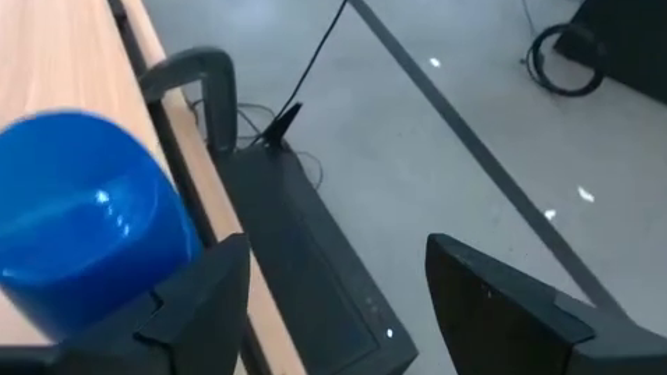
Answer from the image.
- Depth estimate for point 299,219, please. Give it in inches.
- around 30.2 in
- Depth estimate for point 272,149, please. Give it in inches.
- around 33.1 in
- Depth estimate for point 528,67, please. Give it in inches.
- around 71.7 in
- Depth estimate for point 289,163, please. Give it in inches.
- around 32.6 in
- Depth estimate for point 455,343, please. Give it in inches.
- around 3.7 in
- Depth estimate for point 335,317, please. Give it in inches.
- around 27.1 in
